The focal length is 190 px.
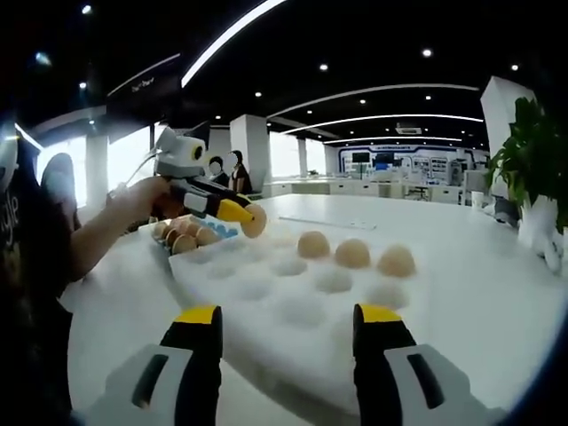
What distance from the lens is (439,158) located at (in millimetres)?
4657

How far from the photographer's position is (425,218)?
46.8 centimetres

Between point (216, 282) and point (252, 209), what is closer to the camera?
point (216, 282)

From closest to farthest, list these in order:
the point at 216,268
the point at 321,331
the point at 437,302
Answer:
the point at 321,331, the point at 437,302, the point at 216,268

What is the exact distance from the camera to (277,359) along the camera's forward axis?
0.299ft

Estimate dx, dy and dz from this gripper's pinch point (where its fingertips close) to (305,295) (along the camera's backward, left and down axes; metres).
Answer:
(-0.023, -0.004, 0.010)

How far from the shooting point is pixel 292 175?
597.5 centimetres

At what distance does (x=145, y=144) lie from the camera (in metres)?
3.263

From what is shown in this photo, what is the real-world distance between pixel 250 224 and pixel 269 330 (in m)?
0.164

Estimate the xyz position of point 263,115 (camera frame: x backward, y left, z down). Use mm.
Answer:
(-4406, 646, -2779)

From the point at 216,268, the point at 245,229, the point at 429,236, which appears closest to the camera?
the point at 216,268

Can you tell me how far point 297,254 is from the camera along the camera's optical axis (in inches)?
9.25

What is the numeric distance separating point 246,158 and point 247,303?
4525 mm

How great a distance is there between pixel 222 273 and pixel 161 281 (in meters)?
0.119

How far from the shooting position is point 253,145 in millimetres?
4333

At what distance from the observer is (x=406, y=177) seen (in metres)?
2.644

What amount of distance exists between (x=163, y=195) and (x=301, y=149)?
20.010ft

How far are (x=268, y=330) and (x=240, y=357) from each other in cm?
3.3

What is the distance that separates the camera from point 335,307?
0.132 meters

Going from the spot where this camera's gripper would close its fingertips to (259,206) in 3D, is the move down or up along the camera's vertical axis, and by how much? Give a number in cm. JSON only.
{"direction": "up", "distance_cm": 7.6}

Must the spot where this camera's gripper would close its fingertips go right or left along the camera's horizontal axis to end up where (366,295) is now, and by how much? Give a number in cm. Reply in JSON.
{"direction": "right", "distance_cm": 5.6}

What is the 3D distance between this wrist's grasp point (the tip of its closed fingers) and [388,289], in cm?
8.0

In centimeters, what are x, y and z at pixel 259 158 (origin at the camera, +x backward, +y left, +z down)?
(-454.1, 70.6, -156.8)

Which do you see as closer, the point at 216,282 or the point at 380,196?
the point at 216,282

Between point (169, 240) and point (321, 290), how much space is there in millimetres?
269

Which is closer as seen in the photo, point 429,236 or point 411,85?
point 429,236

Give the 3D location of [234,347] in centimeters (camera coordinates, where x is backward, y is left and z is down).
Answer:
(-11.4, 4.0, 9.7)
